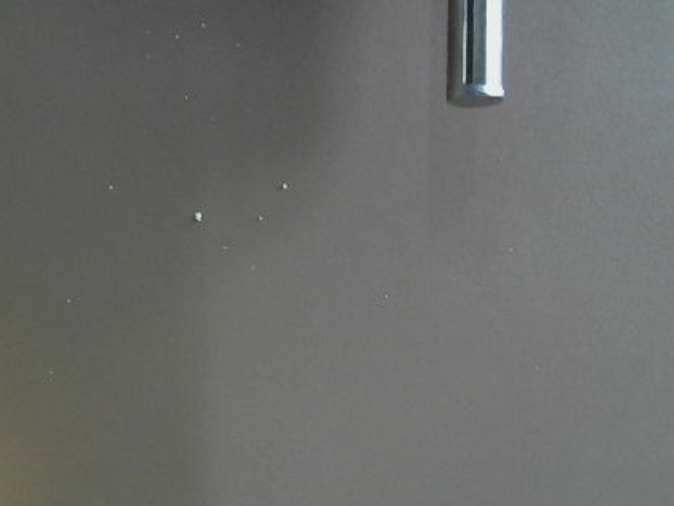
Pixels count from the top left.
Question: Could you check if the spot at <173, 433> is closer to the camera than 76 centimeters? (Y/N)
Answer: Y.

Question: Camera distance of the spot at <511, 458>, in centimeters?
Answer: 30.8 centimeters.

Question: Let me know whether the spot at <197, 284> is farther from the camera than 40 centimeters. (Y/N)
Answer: N.

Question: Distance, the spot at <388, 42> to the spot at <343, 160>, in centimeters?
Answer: 4.9 centimeters.

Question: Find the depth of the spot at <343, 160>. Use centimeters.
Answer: 29.6 centimeters.

